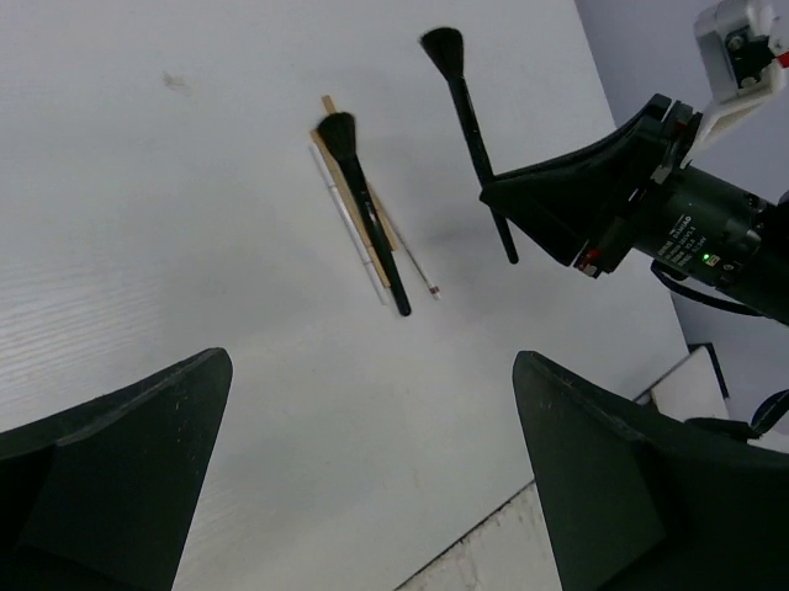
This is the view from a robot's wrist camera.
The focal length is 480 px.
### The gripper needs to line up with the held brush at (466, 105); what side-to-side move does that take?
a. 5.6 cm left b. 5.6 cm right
b

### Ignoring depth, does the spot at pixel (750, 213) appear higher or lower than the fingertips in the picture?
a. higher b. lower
a

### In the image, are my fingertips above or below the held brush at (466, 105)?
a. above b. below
b

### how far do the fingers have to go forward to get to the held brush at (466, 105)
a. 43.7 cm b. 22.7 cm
b

